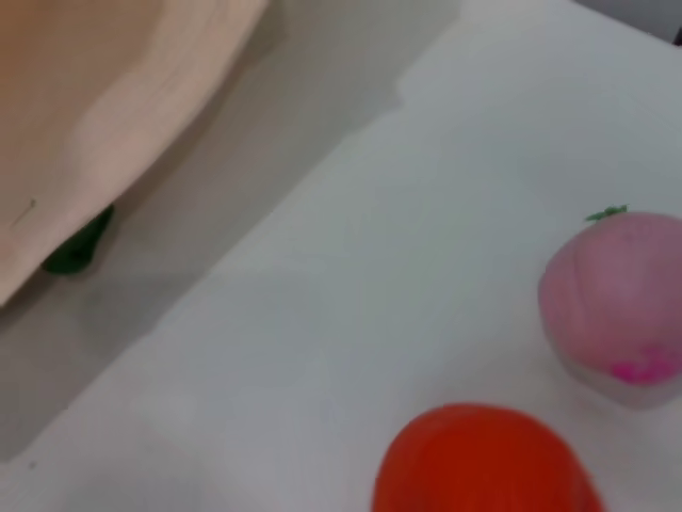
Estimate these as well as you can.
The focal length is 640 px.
Input: From the camera, how far is the handbag at pixel column 97, row 96? (Unit: cm)
Output: roughly 29.6 centimeters
Input: quick check: the spot at pixel column 272, row 33 or the spot at pixel column 361, row 326 closer to cam?
Output: the spot at pixel column 361, row 326
Input: If I drew a straight line from the handbag at pixel column 97, row 96 to the spot at pixel column 153, row 203, how long would it be? (Unit: cm)
Output: roughly 5.5 centimeters
Input: Tell me the distance between the camera and the spot at pixel column 339, row 267. (Unit: cm)
Output: roughly 29.3 centimeters
Input: What's the z-distance of the spot at pixel column 153, row 203 from the camera? (Unit: cm)
Output: roughly 31.9 centimeters
